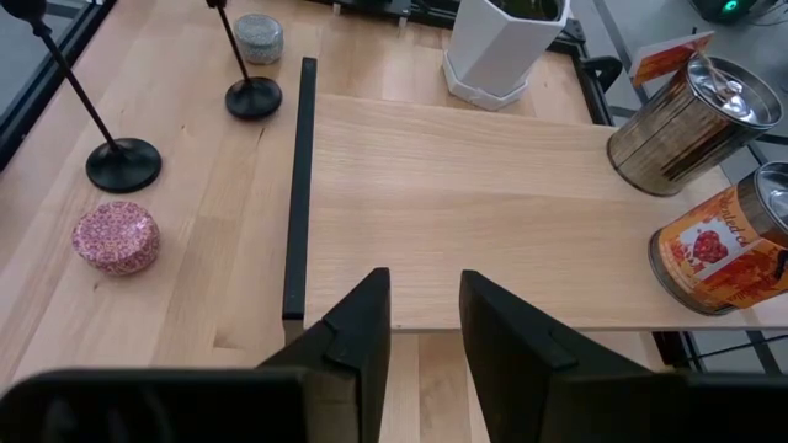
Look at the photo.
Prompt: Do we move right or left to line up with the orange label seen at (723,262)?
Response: right

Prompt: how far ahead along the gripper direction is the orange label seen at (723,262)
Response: 13.5 centimeters

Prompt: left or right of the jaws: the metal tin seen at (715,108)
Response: right

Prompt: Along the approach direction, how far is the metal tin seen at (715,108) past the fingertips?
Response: 20.4 centimeters

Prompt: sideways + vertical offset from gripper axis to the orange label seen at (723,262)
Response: 20.3 centimeters right, then 5.9 centimeters down

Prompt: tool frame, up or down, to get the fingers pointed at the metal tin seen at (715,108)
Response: up

